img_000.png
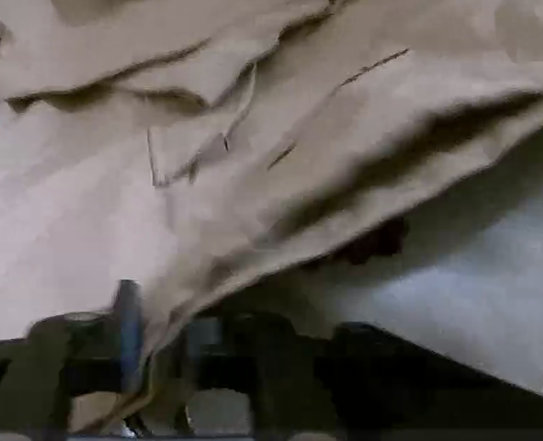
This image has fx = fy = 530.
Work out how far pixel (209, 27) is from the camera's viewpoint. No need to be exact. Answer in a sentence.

Pixel (209, 27) is at a depth of 279 mm.

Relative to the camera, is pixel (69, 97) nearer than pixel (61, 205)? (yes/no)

No.

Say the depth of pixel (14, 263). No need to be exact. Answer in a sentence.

From where the picture was taken, pixel (14, 263) is about 175 mm away.

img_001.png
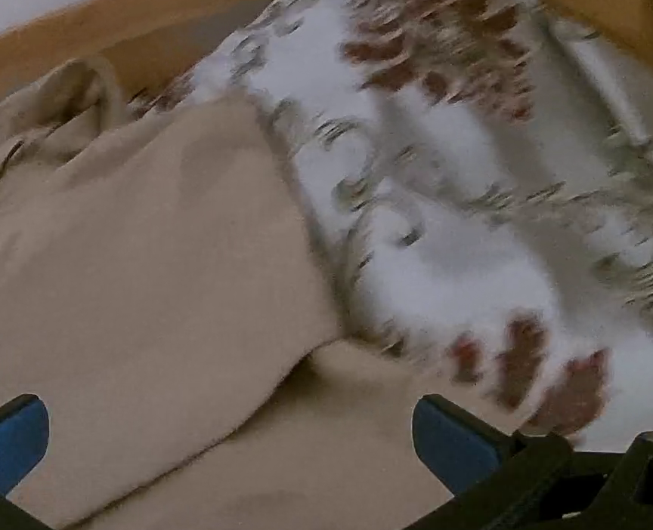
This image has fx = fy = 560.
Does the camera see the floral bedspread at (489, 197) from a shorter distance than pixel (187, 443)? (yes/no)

No.

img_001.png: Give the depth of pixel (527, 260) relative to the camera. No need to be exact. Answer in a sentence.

The camera depth at pixel (527, 260) is 244 mm.

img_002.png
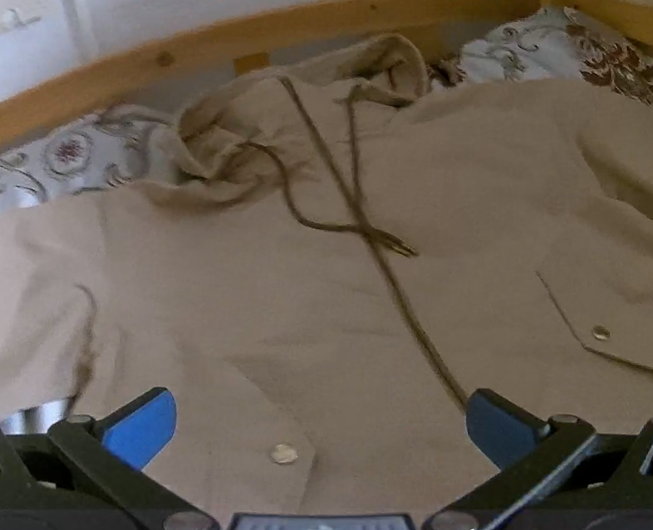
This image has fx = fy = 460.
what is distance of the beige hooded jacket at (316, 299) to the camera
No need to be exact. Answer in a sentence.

From the lens, the beige hooded jacket at (316, 299) is about 347 mm away.

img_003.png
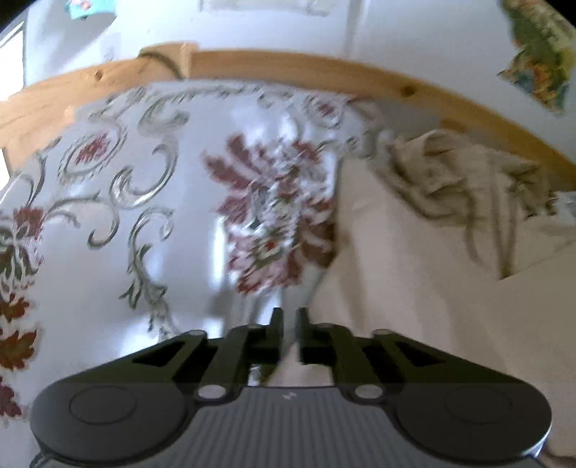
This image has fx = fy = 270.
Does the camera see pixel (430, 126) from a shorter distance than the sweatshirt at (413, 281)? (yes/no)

No.

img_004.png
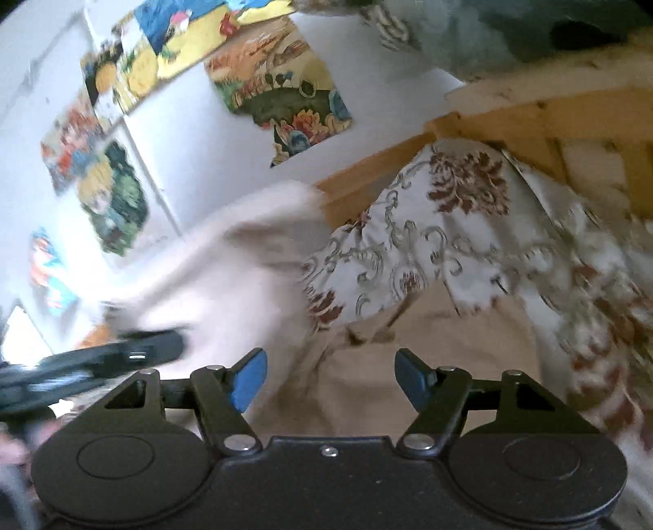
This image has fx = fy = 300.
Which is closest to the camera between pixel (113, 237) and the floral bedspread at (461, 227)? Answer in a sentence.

Looking at pixel (113, 237) and the floral bedspread at (461, 227), the camera sits closer to the floral bedspread at (461, 227).

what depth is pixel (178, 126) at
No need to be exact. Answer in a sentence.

The camera depth at pixel (178, 126) is 647 mm.

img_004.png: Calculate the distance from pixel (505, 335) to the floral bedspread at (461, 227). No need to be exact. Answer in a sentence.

Pixel (505, 335) and the floral bedspread at (461, 227) sit about 197 mm from each other.

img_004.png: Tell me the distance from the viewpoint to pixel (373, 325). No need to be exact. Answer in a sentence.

Relative to the camera, pixel (373, 325) sits at a depth of 405 mm.

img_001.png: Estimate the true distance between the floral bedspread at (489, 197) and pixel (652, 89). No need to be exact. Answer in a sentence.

The vector from the floral bedspread at (489, 197) to pixel (652, 89) has a length of 129 mm.

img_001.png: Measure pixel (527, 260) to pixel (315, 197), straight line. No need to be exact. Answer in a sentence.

As the crow flies, pixel (527, 260) to pixel (315, 197) is 137 mm.

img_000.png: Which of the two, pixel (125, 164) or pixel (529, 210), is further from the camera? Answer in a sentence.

Out of pixel (125, 164) and pixel (529, 210), the one further from the camera is pixel (125, 164).

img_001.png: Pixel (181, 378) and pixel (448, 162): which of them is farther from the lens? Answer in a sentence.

Between pixel (181, 378) and pixel (448, 162), the object deeper in the scene is pixel (448, 162).

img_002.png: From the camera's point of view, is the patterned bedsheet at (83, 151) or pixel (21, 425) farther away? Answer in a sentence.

Given pixel (21, 425) and the patterned bedsheet at (83, 151), the farther one from the lens is the patterned bedsheet at (83, 151).

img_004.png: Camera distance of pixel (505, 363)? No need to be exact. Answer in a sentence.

Pixel (505, 363) lies at roughly 223 mm from the camera.

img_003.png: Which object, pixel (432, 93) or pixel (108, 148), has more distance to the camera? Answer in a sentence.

Between pixel (432, 93) and pixel (108, 148), the more distant from the lens is pixel (432, 93).

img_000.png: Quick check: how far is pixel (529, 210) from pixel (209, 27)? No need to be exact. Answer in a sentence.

From pixel (529, 210) to pixel (209, 27) it is 204 mm.

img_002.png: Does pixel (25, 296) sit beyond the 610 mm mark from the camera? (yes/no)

No.

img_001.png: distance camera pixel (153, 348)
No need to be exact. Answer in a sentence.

The range from the camera to pixel (153, 348) is 287 mm.

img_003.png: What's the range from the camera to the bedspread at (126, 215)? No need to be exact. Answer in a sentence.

The bedspread at (126, 215) has a depth from the camera of 162 mm.

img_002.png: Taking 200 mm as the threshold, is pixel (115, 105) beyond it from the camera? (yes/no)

Yes.

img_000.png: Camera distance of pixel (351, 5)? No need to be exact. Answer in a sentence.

From the lens, pixel (351, 5) is about 264 mm away.

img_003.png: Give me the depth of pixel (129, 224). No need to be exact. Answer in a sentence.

From the lens, pixel (129, 224) is about 160 mm away.

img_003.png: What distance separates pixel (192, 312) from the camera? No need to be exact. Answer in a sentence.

The distance from the camera to pixel (192, 312) is 160 mm.

